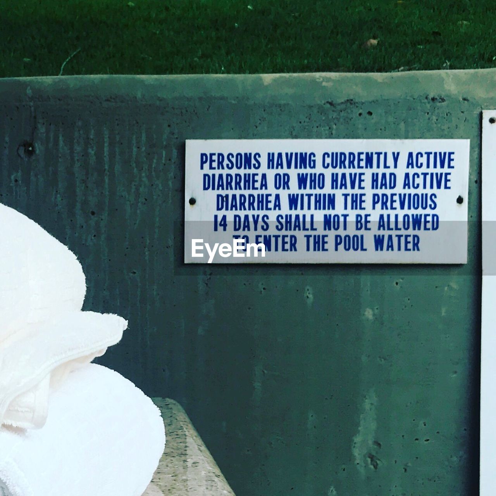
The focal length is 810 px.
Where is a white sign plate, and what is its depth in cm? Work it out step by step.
Location: (327, 201)
Edge pixels: (184, 205), (466, 201)
Apparent size = √((466 - 184)² + (205 - 201)²) = 282 px
Physical size ≈ 44.5 cm
Depth = focal length × physical size / apparent size = 810 × 44.5 / 282 = 127.8 cm
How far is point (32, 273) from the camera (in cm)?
76.3
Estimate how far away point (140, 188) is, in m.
1.296
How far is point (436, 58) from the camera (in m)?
1.322
